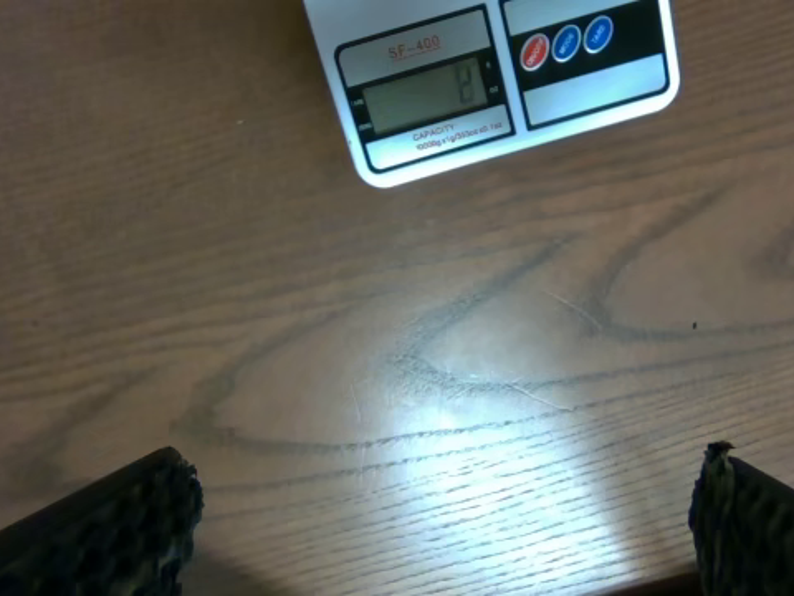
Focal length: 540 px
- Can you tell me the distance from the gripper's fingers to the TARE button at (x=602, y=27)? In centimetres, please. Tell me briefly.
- Around 21.5 cm, I'd say.
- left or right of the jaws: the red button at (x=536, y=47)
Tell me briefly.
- I'd say right.
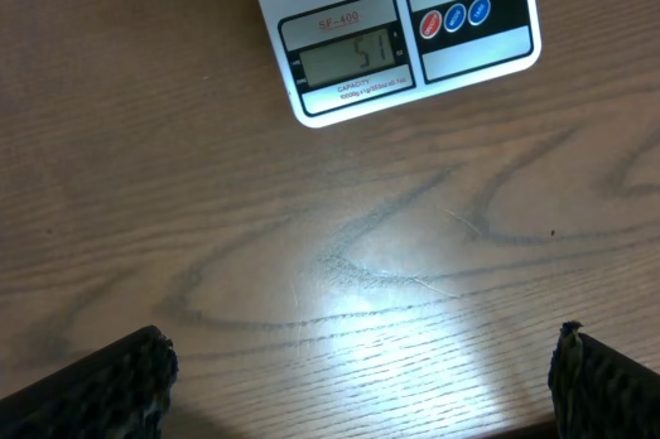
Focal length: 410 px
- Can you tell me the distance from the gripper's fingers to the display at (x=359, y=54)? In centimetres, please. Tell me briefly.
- Around 18.6 cm, I'd say.
